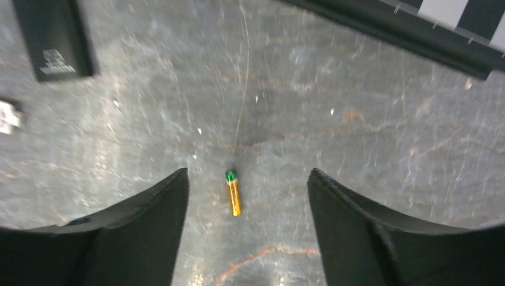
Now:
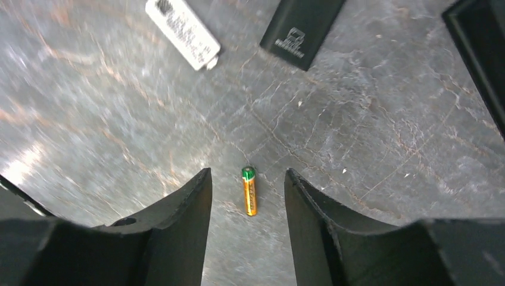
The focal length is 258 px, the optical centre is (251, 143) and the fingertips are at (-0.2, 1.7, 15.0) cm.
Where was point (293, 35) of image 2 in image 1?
[49, 56]
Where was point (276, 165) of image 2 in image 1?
[140, 164]
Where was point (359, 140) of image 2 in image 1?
[190, 97]
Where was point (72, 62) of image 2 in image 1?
out of view
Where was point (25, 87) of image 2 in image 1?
out of view
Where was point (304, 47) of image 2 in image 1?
[66, 59]
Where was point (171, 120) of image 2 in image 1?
[30, 183]
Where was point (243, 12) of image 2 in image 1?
[12, 66]
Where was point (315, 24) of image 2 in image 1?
[54, 36]
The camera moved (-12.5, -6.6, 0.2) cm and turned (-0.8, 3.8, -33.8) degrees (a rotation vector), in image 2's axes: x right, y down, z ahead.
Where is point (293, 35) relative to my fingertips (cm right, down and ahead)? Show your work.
Same point in image 1: (49, 56)
Lens distortion: small
Corrected for the turn = (49, 56) rotated by (0.8, -3.8, 33.8) degrees = (109, -60)
Disparity in x = 109 - 293 = -184 px
Pixels from centre = 109 - 251 = -142 px
Depth = (focal length * move right - pixels from centre * move ahead) / disparity = (258 * (-12.5) - (-142) * 0.2) / (-184) = (-3225 - (-28.4)) / (-184) = -3196.6 / (-184) = 17.4 cm
Right of the camera = (x - centre x) * depth / focal length = (293 - 251) * 17.4 / 258 = 2.8 cm
Down from the camera = (y - centre y) * depth / focal length = (35 - 143) * 17.4 / 258 = -7.3 cm
Offset = (right, down, depth) - fingertips = (2.8, -7.3, 17.4) - (-0.2, 1.7, 15.0) = (3.0, -9.0, 2.4) cm
If I closed now, would that point be between the fingertips? no
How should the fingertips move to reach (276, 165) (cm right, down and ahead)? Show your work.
Same point in image 1: (140, 164)
Lens distortion: small
Corrected for the turn = (140, 164) rotated by (0.8, -3.8, 33.8) degrees = (128, 89)
Disparity in x = 128 - 276 = -148 px
Pixels from centre = 128 - 251 = -123 px
Depth = (focal length * move right - pixels from centre * move ahead) / disparity = (258 * (-12.5) - (-123) * 0.2) / (-148) = (-3225 - (-24.6)) / (-148) = -3200.4 / (-148) = 21.6 cm
Right of the camera = (x - centre x) * depth / focal length = (276 - 251) * 21.6 / 258 = 2.1 cm
Down from the camera = (y - centre y) * depth / focal length = (165 - 143) * 21.6 / 258 = 1.8 cm
Offset = (right, down, depth) - fingertips = (2.1, 1.8, 21.6) - (-0.2, 1.7, 15.0) = (2.3, 0.1, 6.6) cm
If I closed now, would that point be between the fingertips? no
